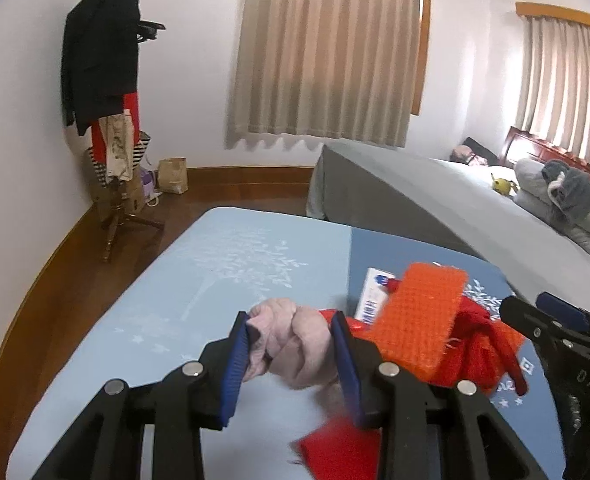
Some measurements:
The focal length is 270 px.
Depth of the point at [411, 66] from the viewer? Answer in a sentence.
Looking through the camera, the point at [411, 66] is about 188 cm away.
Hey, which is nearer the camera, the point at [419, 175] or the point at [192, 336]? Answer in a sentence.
Between the point at [419, 175] and the point at [192, 336], the one more in the foreground is the point at [192, 336].
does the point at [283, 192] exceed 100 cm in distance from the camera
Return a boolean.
True
